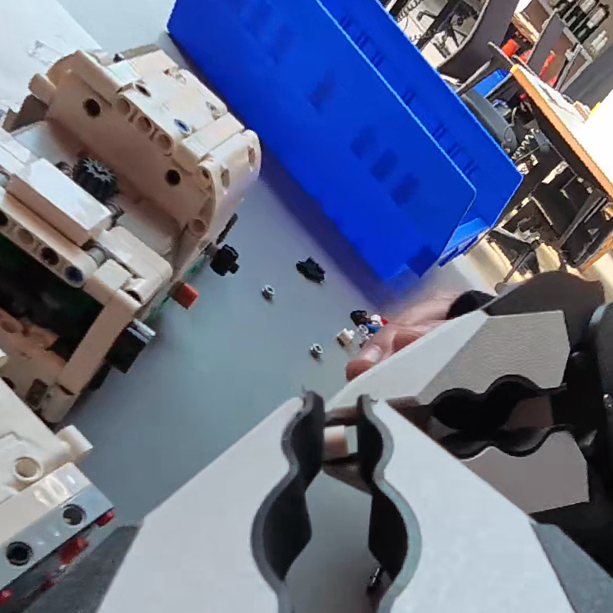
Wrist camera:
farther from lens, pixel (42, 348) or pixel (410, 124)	Pixel (410, 124)
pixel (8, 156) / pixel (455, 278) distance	51.0cm
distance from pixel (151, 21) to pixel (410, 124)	22.7cm
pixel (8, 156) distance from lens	21.2cm
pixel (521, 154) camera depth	407.1cm
